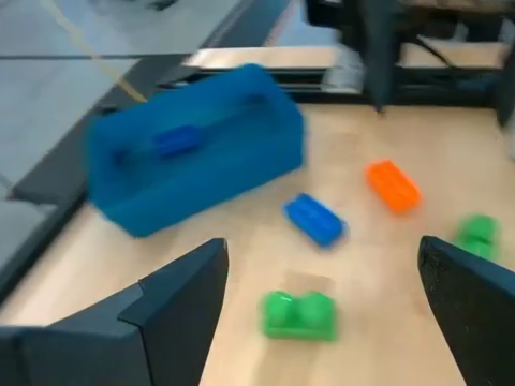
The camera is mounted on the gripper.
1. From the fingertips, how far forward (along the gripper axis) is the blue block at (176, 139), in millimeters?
383 millimeters
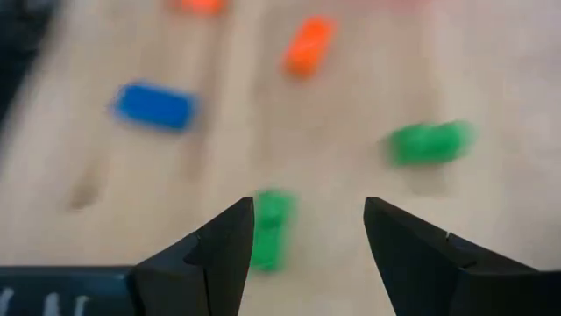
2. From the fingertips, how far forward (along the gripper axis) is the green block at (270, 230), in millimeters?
88 millimeters
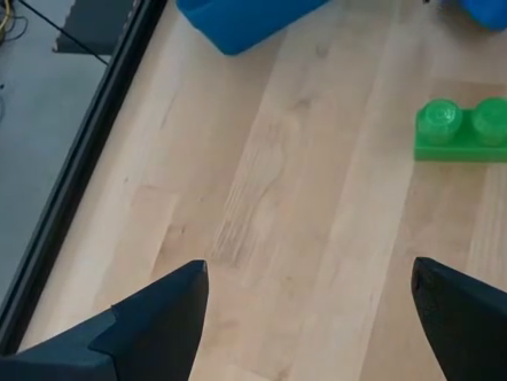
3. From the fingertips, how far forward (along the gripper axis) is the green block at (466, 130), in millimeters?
147 millimeters
